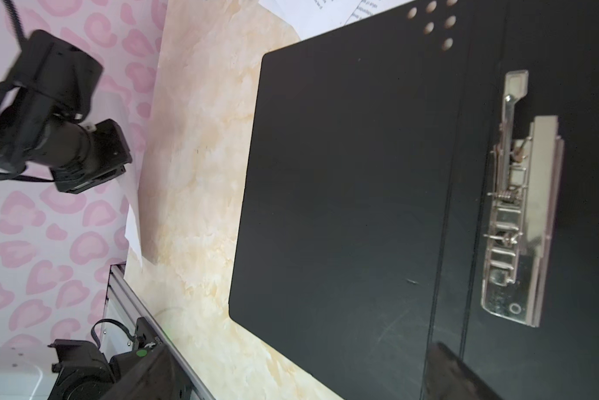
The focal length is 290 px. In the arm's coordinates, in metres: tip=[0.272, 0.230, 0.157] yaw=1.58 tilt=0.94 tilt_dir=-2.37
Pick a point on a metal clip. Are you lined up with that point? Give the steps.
Metal clip: pixel (529, 159)
Going straight down, the gripper lands at: (440, 299)
Error right in the image ≈ 0.057 m
Error up in the image ≈ 0.078 m
Image right, in the arm's axes = (cos(yaw), sin(yaw)) = (cos(1.58), sin(1.58)) = (-0.009, 1.000)
Image up, in the arm's axes = (-sin(yaw), cos(yaw)) = (-1.000, -0.009)
Move = error right × image right + error up × image up = 0.057 × (-0.009, 1.000) + 0.078 × (-1.000, -0.009) = (-0.079, 0.056) m
New position = tip + move = (0.272, 0.230) + (-0.079, 0.056) = (0.193, 0.286) m
Length of the move = √((-0.079)² + 0.056²) = 0.097 m
Lined up (within 0.02 m)? 0.097 ≥ 0.02, so no
